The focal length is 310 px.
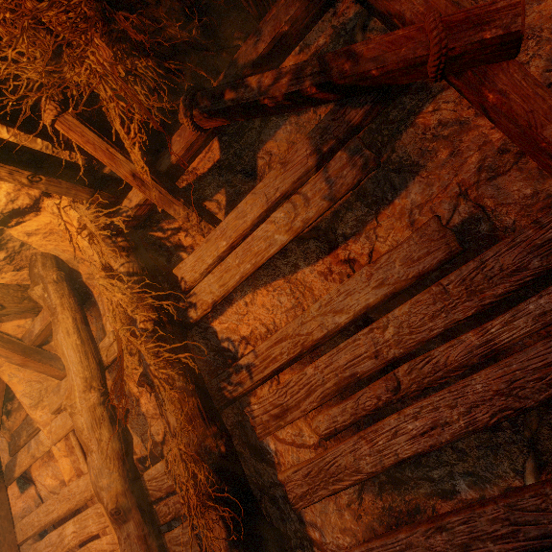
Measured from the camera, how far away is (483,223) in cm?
173

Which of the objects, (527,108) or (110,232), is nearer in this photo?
(527,108)

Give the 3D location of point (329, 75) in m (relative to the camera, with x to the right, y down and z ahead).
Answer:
(0.28, -1.05, 1.59)

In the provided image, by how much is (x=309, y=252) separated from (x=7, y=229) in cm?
290

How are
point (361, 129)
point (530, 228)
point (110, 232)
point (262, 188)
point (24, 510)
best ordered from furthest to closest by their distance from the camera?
1. point (24, 510)
2. point (110, 232)
3. point (262, 188)
4. point (361, 129)
5. point (530, 228)

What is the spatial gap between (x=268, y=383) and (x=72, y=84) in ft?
7.94

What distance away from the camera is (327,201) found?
6.61 feet

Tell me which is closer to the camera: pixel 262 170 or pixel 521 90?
pixel 521 90

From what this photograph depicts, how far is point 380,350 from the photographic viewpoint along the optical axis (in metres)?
1.82

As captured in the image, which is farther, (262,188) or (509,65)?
(262,188)

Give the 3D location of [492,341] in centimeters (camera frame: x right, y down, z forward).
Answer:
(111, 33, 156)

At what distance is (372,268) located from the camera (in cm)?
185

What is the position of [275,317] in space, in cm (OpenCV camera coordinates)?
(-1, 31, 235)

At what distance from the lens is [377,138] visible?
7.36 feet

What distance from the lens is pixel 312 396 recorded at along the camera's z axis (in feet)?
6.66

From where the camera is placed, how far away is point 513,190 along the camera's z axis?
1.68 meters

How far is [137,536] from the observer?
246 centimetres

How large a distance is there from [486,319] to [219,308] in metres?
1.90

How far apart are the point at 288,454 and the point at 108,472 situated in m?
1.60

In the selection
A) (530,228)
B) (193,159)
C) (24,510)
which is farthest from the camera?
(24,510)

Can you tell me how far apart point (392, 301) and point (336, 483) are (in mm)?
1205

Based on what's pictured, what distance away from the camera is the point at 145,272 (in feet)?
8.60

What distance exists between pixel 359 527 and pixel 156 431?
2064mm
